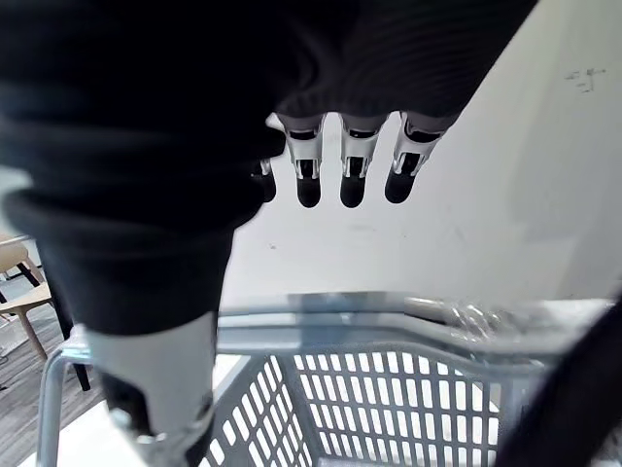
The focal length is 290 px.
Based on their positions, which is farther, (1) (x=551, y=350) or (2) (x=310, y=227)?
(2) (x=310, y=227)

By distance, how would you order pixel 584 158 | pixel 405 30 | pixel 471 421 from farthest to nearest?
pixel 584 158 > pixel 471 421 > pixel 405 30

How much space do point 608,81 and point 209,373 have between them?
1.884 feet

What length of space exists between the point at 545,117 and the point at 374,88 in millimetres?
478

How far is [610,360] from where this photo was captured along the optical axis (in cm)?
6.8

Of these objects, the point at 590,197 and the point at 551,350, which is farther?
the point at 590,197

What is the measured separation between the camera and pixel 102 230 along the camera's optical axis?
2.15 inches

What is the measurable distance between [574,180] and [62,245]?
578 millimetres

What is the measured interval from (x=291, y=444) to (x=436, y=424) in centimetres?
13.9

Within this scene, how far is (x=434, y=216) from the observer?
476mm

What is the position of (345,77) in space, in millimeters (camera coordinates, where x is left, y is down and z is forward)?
(-10, -40, 71)

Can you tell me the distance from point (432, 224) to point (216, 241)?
1.564ft

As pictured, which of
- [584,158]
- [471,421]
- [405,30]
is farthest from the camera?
[584,158]

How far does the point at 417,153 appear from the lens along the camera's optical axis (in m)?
0.145

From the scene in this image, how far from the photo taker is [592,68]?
1.220 ft

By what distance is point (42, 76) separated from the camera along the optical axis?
4.5cm

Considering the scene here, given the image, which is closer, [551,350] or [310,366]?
[551,350]

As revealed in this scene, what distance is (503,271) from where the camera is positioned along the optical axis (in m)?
0.486

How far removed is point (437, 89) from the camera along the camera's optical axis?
0.247 ft

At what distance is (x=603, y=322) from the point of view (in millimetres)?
70

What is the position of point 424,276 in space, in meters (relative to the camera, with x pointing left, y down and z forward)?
(-0.210, 0.056, 0.512)

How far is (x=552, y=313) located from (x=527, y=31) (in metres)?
0.437

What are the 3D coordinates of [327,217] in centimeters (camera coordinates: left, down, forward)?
(-4.1, -4.8, 51.0)
